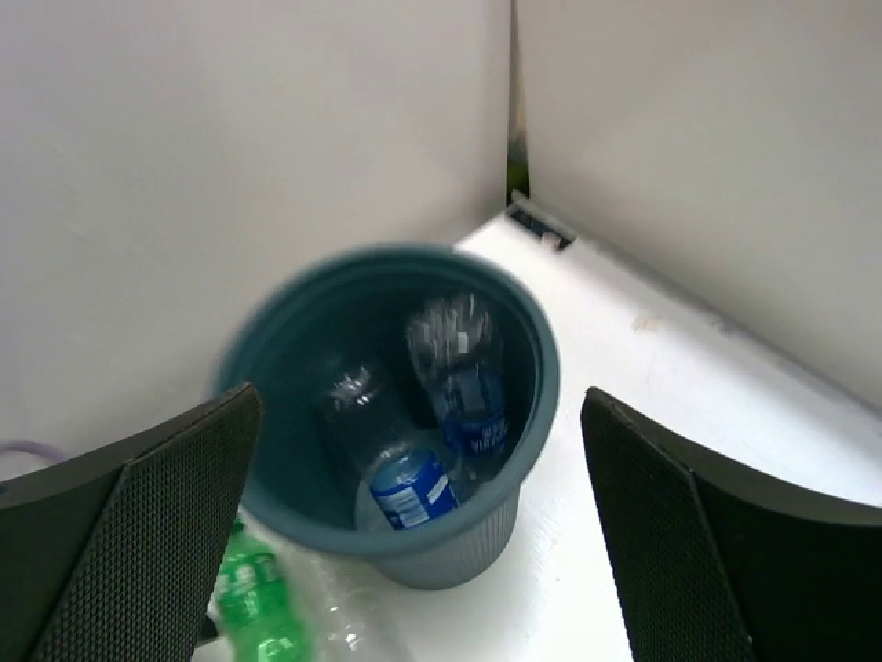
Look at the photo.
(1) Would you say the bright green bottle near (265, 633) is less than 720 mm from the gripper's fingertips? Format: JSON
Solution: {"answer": true}
